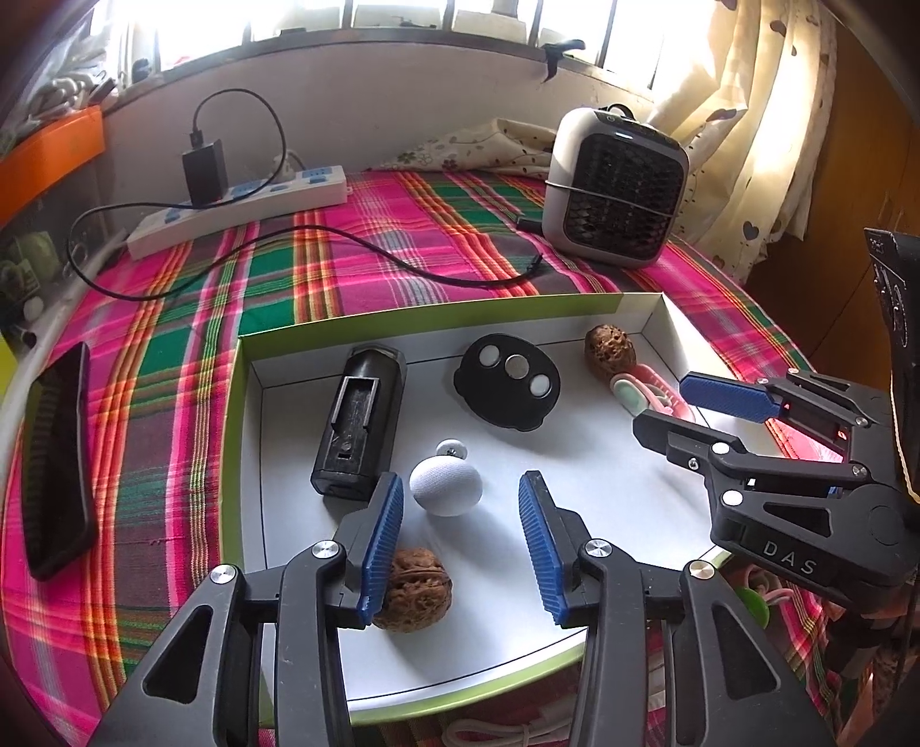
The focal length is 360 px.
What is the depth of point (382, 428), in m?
0.129
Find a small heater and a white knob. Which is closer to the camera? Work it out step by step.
Small heater: at (618, 174), depth ~ 21.8 cm
White knob: at (445, 486), depth ~ 11.8 cm
Comparison: 11.8 < 21.8
Closer to the camera: white knob
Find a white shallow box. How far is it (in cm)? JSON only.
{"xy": [496, 639], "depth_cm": 10.2}
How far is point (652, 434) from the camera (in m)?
0.141
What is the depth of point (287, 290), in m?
0.208
